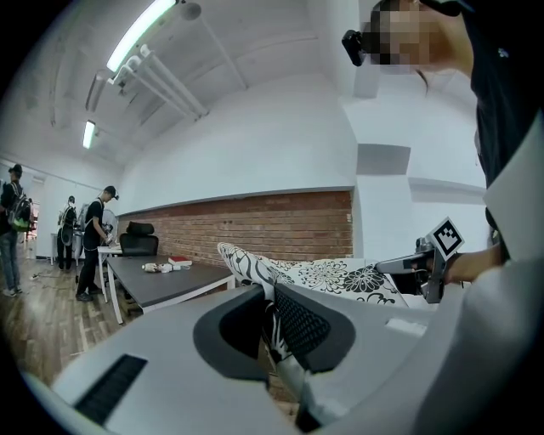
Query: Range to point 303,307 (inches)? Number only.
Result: 2.8
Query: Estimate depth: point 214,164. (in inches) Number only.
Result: 49.3
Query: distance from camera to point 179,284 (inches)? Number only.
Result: 26.9
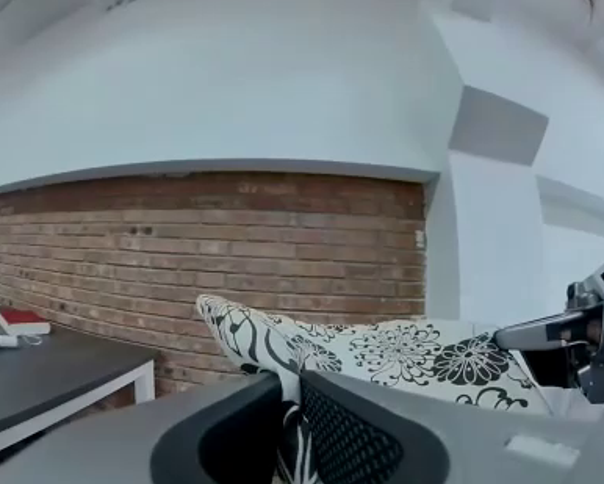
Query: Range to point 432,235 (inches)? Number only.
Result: 31.9
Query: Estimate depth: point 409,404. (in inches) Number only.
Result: 2.8
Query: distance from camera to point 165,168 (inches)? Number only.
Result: 31.9
